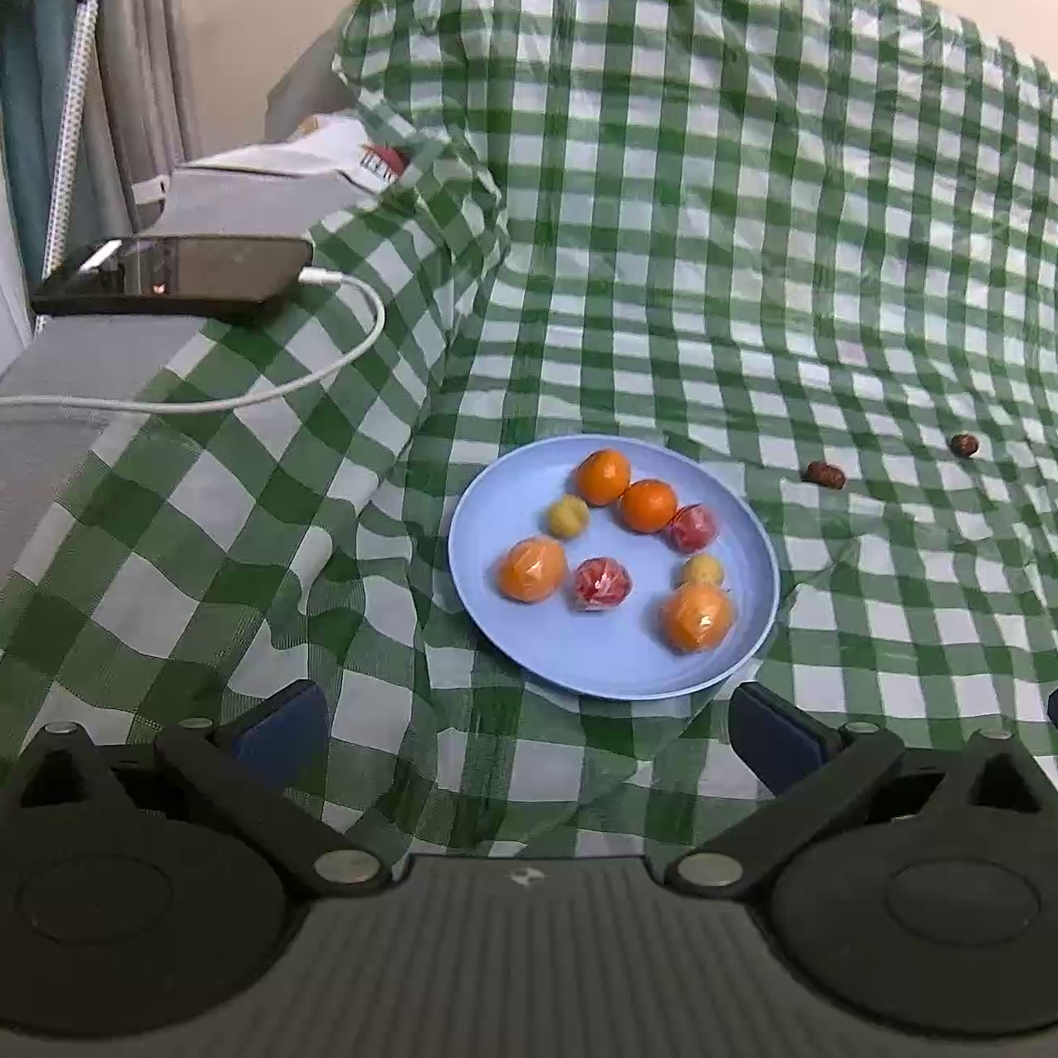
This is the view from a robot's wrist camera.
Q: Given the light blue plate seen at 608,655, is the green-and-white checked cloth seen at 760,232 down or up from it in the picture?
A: Up.
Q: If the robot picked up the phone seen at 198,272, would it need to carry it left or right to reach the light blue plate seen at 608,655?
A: Right.
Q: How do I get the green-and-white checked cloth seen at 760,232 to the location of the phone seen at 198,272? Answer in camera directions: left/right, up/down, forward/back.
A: Left by 416 mm, then down by 181 mm, then back by 293 mm.
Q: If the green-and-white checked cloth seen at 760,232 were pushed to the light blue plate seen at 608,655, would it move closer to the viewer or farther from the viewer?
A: Closer.
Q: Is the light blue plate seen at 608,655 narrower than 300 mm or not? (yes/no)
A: Yes.
